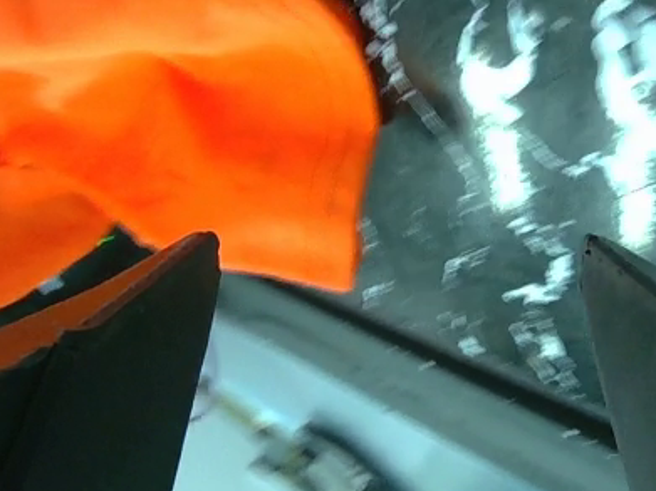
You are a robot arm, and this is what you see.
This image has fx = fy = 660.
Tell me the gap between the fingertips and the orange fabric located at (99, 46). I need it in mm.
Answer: 114
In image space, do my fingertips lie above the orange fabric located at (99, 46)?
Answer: no
